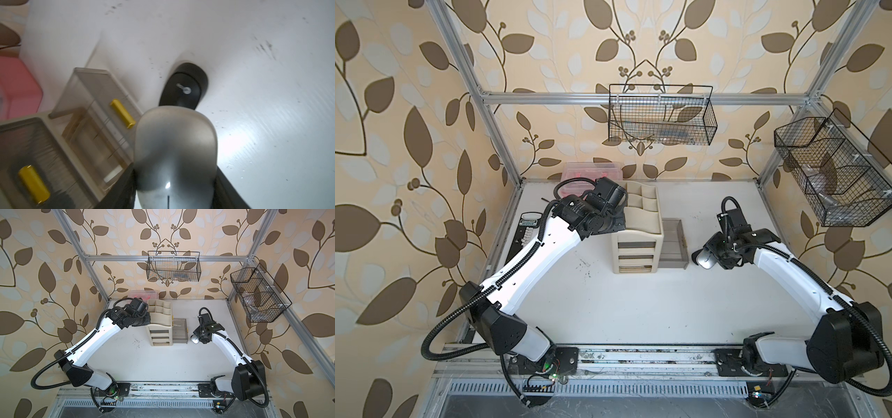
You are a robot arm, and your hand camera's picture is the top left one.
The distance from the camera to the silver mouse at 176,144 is 7.7 cm.
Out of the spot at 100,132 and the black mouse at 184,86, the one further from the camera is the spot at 100,132.
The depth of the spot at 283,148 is 16.2 cm.
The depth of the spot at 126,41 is 21.5 cm.
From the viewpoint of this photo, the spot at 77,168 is 20.7 cm away.
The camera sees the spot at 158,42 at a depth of 19.4 cm.
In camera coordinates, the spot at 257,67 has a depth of 15.5 cm.
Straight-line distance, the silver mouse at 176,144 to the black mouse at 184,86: 10.1 cm.
